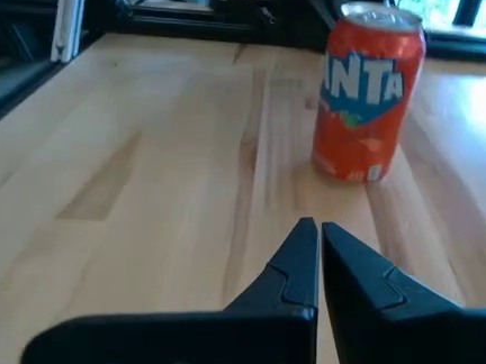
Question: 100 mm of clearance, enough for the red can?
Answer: Yes.

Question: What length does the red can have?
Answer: 126 mm.

